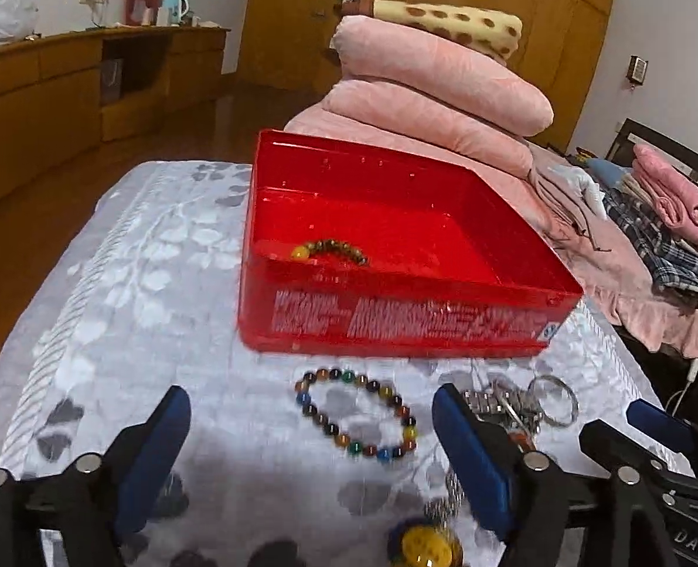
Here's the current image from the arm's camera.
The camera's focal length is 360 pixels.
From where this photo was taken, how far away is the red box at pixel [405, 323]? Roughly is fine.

0.21 m

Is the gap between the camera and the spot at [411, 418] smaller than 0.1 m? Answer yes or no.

no

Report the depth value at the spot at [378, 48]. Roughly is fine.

0.80 m

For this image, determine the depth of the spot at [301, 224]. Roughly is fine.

0.34 m

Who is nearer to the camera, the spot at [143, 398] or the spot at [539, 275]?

the spot at [143, 398]

